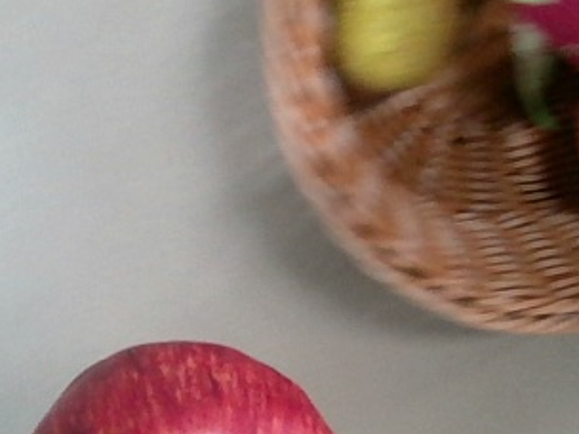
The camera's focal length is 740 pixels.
The spot at column 448, row 252 lies at roughly 0.314 m from the camera.
The spot at column 454, row 364 is at a depth of 0.378 m.
Measured in 3D, the distance from the spot at column 259, row 309 to the spot at column 454, row 364 is 0.104 m.
The spot at column 263, row 223 lies at roughly 0.351 m from the camera.
From the look of it, the spot at column 259, row 309 is 0.358 m from the camera.
From the viewpoint of this photo, the spot at column 44, row 252 is 0.337 m away.
In the real scene, the spot at column 448, row 252 and the spot at column 366, row 410 are separated by 0.107 m, point to point.
The range from the camera to the spot at column 73, row 265 is 0.340 m.
